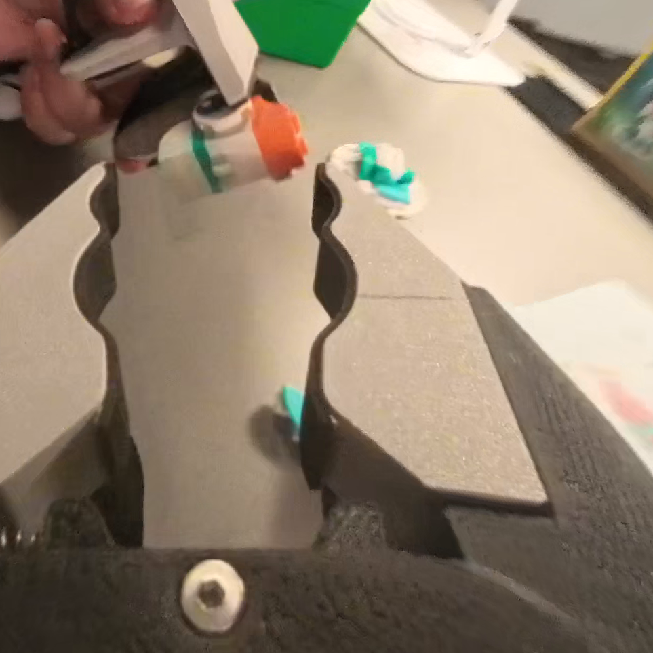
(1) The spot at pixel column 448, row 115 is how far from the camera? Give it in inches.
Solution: 17.8in or so.
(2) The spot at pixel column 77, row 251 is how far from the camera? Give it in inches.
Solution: 3.6in or so.
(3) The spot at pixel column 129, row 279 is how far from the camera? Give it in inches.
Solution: 8.4in or so.
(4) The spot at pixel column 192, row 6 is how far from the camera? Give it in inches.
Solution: 5.3in or so.
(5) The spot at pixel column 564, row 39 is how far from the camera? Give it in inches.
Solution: 157.3in or so.
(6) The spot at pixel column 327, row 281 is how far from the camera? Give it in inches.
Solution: 4.2in or so.
